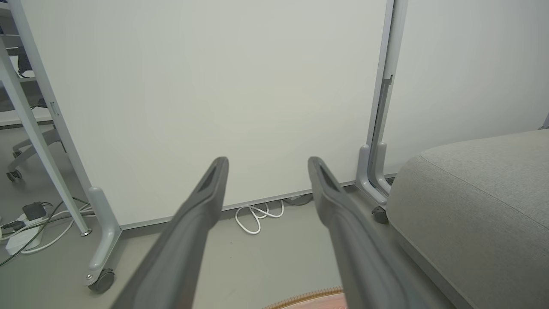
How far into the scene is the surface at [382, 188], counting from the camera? roughly 34.9 inches
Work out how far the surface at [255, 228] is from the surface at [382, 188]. roughly 21.7 inches
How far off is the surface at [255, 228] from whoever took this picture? roughly 31.3 inches
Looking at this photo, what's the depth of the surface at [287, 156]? roughly 30.5 inches
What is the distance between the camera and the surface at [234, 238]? roughly 29.7 inches
